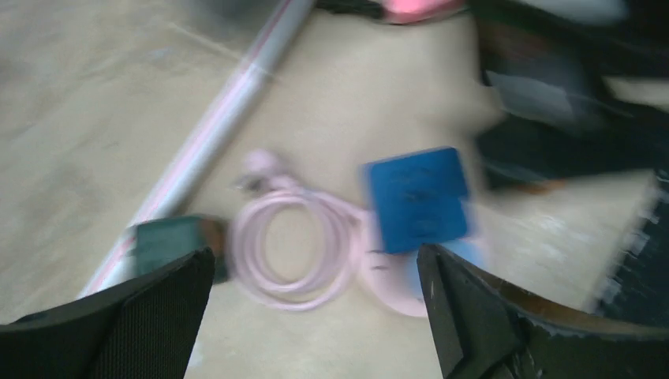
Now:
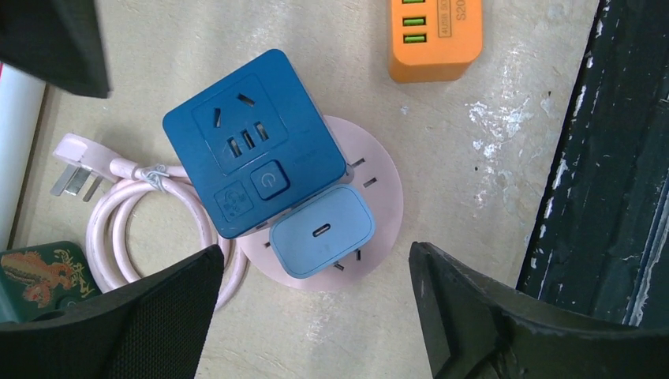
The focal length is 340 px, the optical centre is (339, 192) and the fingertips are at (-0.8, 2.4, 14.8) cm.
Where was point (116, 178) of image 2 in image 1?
[277, 187]
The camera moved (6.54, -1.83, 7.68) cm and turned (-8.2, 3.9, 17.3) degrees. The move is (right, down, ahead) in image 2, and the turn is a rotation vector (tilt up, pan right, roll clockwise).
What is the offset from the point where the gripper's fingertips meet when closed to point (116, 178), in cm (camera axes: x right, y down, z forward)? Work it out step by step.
Same point in image 1: (277, 187)
Lens distortion: small
With the camera's turn undone = (277, 187) rotated by (8.2, -3.9, -17.3) degrees = (246, 161)
Parallax in x = 246 - 116 = 130 px
Pixels from centre = 246 - 339 = -93 px
Depth = (focal length × move right - pixels from centre × move ahead) / parallax = (340 × 6.54 - (-93) × 7.68) / 130 = (2223.6 - (-714.24)) / 130 = 2937.84 / 130 = 22.6 cm
Right of the camera ≈ -15.1 cm
Down from the camera ≈ -0.9 cm
From the fingertips = (right, down, depth) - fingertips = (-15.1, -0.9, 22.6) - (-0.8, 2.4, 14.8) = (-14.3, -3.3, 7.8) cm
Between the fingers? no
